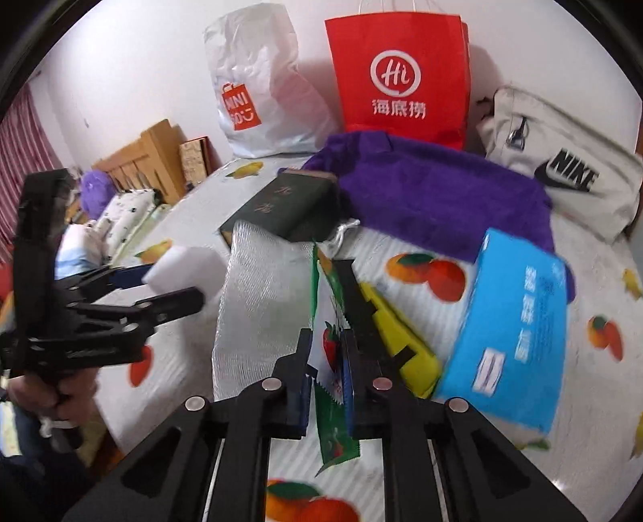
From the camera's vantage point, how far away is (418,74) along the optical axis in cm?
28.3

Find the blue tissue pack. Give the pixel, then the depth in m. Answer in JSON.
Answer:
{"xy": [514, 328], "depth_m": 0.118}

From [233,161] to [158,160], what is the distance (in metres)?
0.506

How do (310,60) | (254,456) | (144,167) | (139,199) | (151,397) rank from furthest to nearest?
1. (139,199)
2. (144,167)
3. (310,60)
4. (151,397)
5. (254,456)

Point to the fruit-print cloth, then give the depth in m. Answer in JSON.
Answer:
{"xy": [429, 276], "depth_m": 0.228}

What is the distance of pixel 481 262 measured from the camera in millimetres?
165

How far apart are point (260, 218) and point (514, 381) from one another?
0.789ft

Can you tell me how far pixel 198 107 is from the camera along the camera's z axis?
0.649 meters

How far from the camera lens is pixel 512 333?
11.6 centimetres

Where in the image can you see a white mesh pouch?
[260, 297]

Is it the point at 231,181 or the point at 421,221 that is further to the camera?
the point at 231,181

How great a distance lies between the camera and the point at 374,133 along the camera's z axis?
39.7 centimetres

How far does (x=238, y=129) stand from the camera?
43.6 centimetres

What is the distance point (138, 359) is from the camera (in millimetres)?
97

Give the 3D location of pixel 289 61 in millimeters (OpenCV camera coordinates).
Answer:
(-59, -362, 338)

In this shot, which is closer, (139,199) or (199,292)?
(199,292)

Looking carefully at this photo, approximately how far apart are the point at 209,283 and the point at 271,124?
0.350m

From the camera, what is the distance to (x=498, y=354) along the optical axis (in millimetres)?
111

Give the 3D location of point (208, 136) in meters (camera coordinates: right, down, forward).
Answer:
(-0.400, -0.447, 0.734)

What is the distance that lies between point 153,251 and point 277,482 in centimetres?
37.1

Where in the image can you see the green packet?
(332, 426)

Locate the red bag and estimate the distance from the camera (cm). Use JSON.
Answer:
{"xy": [402, 72], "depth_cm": 29.6}
